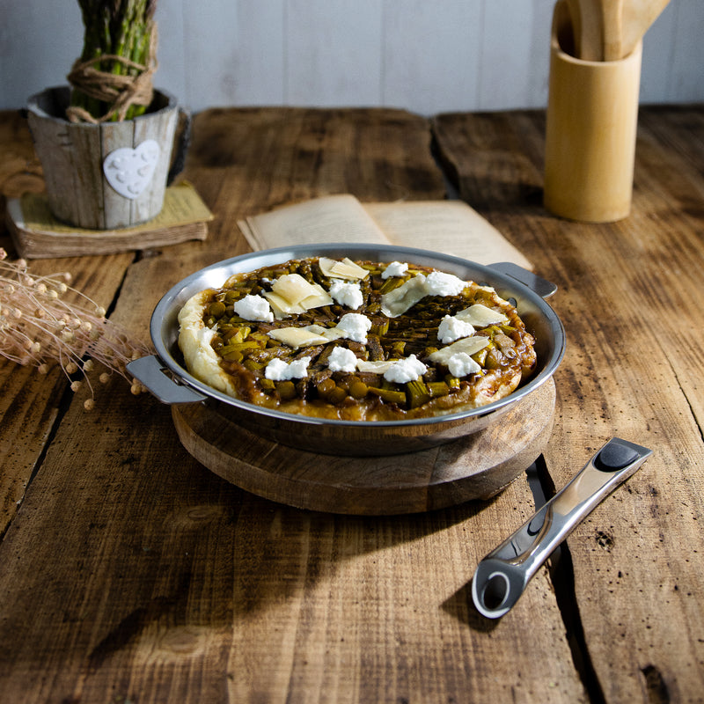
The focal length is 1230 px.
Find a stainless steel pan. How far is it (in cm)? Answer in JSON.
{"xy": [336, 430], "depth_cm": 72.9}
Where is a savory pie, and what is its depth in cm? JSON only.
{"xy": [355, 339], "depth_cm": 80.6}
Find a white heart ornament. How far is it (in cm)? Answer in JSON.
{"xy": [131, 168], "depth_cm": 104.3}
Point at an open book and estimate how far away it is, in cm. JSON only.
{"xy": [383, 228], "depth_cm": 110.5}
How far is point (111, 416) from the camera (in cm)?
85.1
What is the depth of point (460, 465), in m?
0.76
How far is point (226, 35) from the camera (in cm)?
144.1
